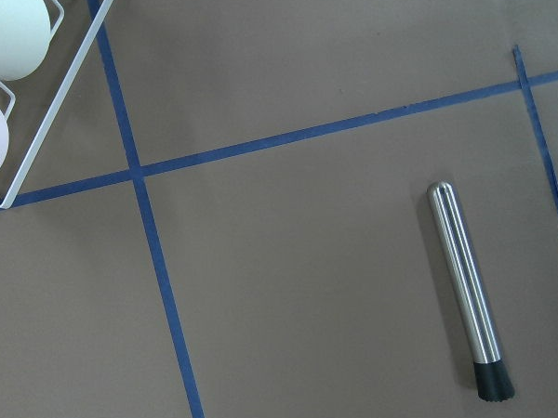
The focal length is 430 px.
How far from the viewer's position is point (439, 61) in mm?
438

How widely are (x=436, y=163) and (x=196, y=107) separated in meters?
0.239

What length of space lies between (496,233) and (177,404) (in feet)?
1.132

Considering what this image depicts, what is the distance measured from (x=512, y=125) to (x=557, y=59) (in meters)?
0.092

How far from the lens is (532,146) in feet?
1.467

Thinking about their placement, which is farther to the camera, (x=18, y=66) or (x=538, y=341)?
(x=538, y=341)

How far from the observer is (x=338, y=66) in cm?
42.2

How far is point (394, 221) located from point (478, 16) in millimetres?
233

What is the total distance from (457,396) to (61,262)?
387mm

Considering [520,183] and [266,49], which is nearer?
[266,49]

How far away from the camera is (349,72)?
0.423 m

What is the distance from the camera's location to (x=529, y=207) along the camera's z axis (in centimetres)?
44.2

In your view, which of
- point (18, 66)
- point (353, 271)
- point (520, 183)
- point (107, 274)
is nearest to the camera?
point (18, 66)

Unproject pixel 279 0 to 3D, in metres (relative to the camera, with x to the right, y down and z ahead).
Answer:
(0.000, -0.201, 0.418)

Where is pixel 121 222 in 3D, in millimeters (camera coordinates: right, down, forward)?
(-140, 12, 383)

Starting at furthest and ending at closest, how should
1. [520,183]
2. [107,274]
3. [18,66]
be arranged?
[520,183] → [107,274] → [18,66]

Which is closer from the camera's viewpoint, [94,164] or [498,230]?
[94,164]

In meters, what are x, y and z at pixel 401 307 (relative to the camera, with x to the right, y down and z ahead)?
(0.117, 0.095, 0.415)

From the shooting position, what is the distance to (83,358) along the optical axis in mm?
370

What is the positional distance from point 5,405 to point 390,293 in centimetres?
35.1

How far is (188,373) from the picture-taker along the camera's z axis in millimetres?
382

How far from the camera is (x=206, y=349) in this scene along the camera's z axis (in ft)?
1.266

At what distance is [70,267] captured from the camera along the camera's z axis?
14.70 inches
